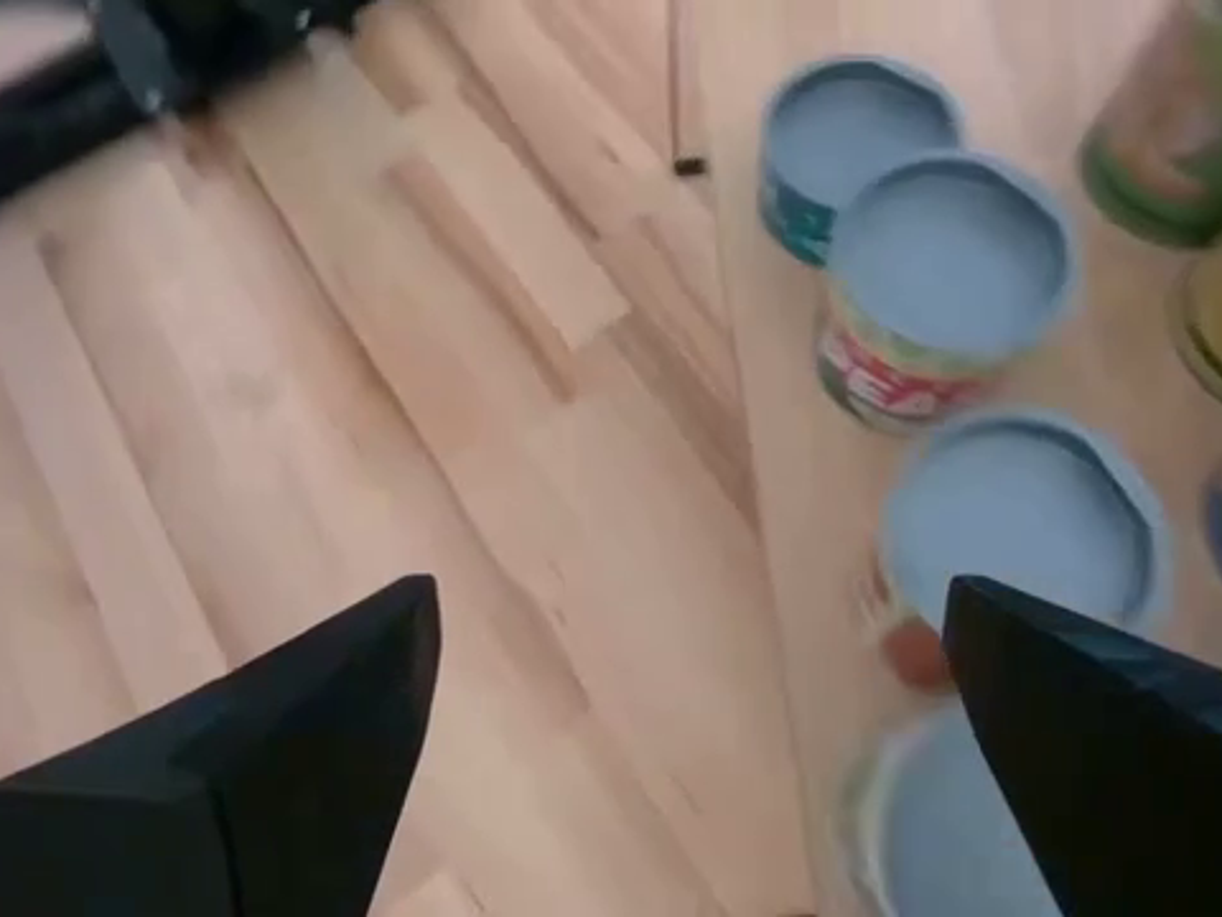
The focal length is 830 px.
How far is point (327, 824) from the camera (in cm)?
7.4
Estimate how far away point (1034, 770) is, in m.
0.09
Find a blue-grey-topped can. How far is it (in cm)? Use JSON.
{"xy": [864, 113], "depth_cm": 27.3}
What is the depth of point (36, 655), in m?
0.41
